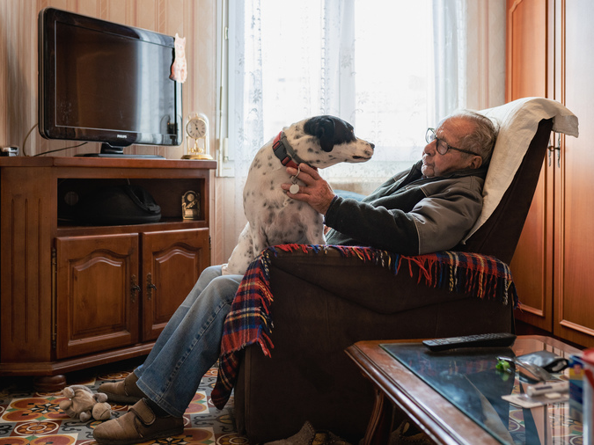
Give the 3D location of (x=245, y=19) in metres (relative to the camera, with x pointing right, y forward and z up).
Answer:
(-0.29, 3.07, 1.13)

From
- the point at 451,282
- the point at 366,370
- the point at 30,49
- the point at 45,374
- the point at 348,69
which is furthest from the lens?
the point at 348,69

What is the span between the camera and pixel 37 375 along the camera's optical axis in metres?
2.11

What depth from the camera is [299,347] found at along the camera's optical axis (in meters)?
1.50

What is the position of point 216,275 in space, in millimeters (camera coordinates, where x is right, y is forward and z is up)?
(-274, 1866, -180)

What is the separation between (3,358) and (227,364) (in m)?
1.09

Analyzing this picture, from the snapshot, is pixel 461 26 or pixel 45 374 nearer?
pixel 45 374

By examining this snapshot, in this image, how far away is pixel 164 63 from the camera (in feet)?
8.80

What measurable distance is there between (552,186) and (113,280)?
7.26ft

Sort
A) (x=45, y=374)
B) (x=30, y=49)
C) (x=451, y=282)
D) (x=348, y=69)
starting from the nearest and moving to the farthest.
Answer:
1. (x=451, y=282)
2. (x=45, y=374)
3. (x=30, y=49)
4. (x=348, y=69)

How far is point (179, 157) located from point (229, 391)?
172 cm

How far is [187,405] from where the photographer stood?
5.12 feet

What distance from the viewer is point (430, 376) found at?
0.98 meters

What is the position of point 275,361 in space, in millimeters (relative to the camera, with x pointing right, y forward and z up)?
(-60, 1488, -373)

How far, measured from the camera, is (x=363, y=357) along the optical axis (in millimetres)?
1108

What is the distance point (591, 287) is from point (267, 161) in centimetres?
175

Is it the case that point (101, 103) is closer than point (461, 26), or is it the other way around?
point (101, 103)

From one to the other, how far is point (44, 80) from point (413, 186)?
1559 millimetres

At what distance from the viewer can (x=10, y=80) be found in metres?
2.38

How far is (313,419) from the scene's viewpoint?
5.00 feet

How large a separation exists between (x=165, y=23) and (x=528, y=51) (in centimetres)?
203

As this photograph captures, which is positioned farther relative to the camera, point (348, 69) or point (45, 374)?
point (348, 69)

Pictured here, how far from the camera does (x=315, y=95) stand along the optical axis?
125 inches
